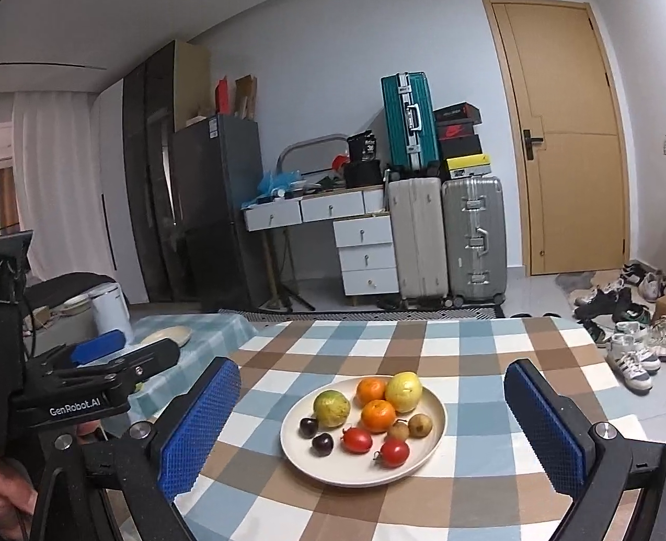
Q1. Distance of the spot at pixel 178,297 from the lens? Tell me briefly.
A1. Somewhere near 2629 millimetres.

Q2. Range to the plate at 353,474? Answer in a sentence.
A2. It's about 290 millimetres away.

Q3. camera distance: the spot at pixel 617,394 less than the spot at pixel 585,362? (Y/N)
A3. Y

